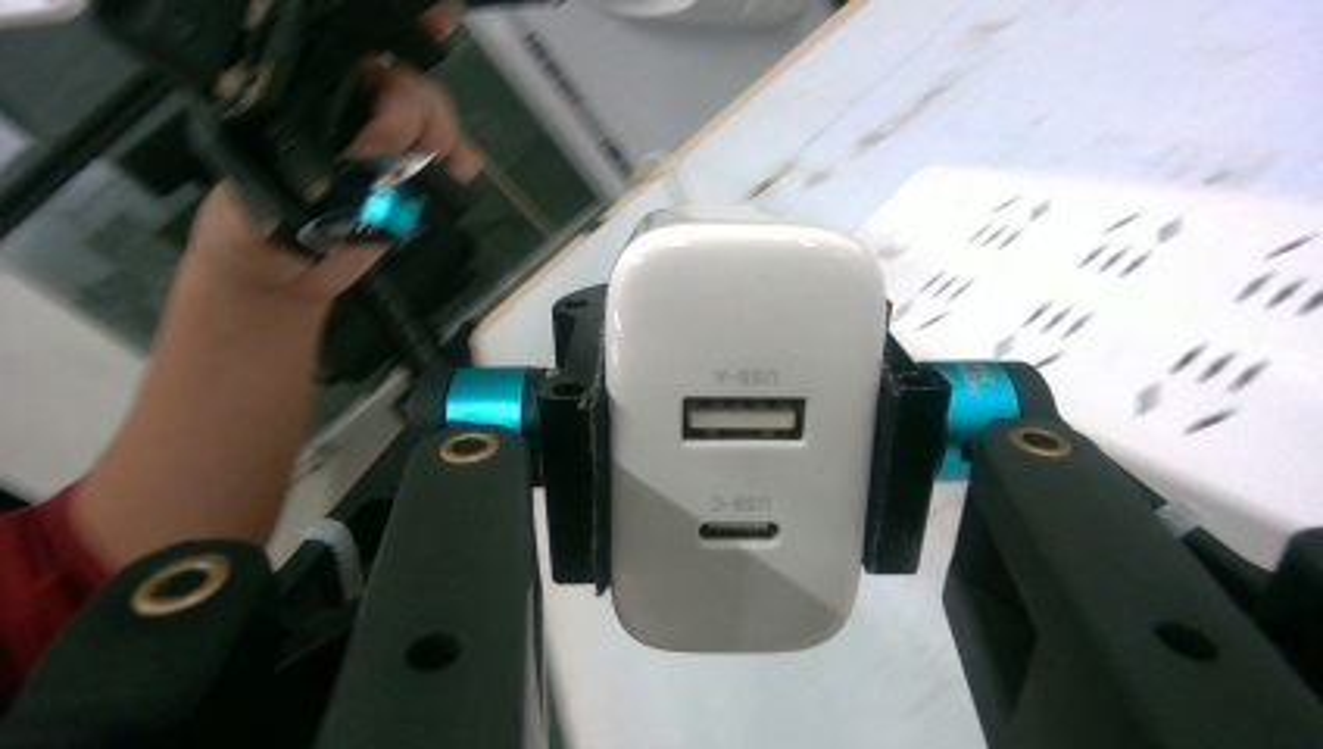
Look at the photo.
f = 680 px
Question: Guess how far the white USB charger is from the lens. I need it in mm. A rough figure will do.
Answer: 89 mm.

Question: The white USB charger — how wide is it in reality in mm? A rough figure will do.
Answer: 33 mm.

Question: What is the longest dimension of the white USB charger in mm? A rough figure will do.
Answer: 58 mm.

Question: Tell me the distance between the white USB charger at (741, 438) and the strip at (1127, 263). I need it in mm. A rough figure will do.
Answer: 166 mm.

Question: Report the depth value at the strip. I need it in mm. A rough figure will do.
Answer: 192 mm.

